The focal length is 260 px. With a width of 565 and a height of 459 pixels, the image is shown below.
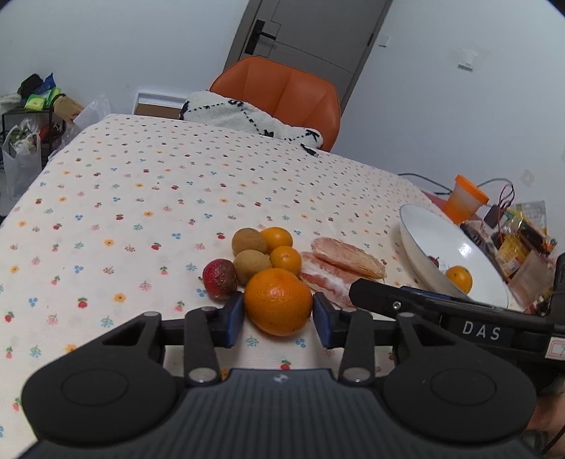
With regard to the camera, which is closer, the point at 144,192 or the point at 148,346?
the point at 148,346

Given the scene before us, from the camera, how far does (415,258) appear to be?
10.32 inches

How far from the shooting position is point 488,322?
98 millimetres

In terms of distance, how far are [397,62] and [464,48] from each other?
0.50m

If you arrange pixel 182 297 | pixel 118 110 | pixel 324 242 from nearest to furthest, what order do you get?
pixel 182 297, pixel 324 242, pixel 118 110

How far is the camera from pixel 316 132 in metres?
0.83

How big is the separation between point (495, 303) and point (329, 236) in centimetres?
25.4

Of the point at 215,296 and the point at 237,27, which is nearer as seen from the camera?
the point at 215,296

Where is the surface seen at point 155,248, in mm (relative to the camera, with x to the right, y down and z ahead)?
(-93, 10, 181)

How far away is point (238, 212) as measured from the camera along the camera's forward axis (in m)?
0.26

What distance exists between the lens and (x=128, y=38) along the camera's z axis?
1.01 metres

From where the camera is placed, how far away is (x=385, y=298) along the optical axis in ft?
0.47

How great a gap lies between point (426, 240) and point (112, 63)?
1.75 meters

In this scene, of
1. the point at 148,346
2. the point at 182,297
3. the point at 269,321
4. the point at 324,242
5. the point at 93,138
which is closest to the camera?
the point at 148,346

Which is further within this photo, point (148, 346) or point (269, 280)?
point (269, 280)

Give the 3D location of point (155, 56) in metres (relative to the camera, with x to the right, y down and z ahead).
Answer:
(-0.736, -1.058, 1.154)

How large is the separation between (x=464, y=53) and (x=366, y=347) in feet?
4.77

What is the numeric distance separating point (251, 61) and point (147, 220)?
0.88 meters

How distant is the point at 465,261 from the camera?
341 millimetres

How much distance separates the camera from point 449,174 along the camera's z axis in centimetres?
98.2

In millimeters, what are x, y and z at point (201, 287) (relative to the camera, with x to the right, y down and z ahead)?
(-54, 35, 172)

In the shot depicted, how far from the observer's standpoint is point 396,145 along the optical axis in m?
1.29

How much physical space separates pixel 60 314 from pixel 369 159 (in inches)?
63.06
